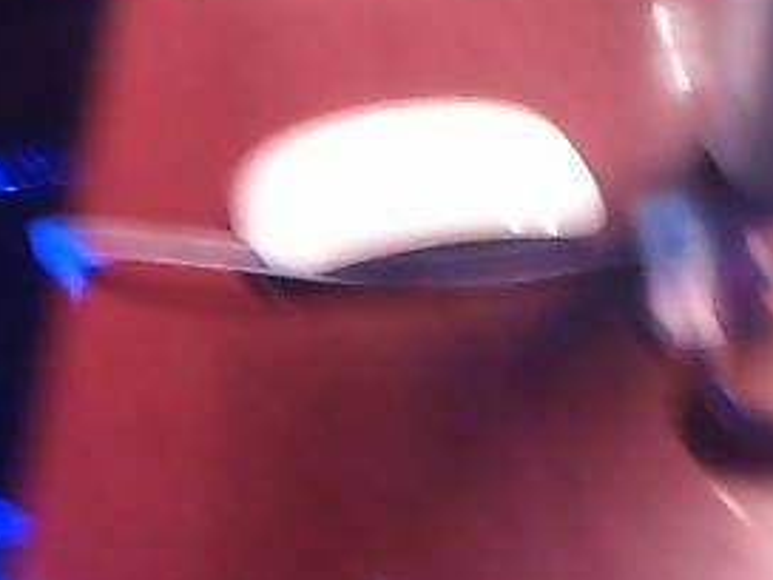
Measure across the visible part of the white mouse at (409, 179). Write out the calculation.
Real size ≈ 12.1 cm
Edge pixels: (230, 206), (579, 155)
Size in pixels = √((579 − 230)² + (206 − 155)²) = 353 px
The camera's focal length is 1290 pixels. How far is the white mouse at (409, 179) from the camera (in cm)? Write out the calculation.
Distance from the camera = focal length × real size / size in pixels = 1290 × 12.1 / 353 = 44.2 cm
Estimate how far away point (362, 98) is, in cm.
48.8
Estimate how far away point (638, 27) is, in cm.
50.9
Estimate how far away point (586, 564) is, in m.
0.32
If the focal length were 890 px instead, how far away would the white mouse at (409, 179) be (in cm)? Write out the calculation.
Distance from the camera = focal length × real size / size in pixels = 890 × 12.1 / 353 = 30.5 cm
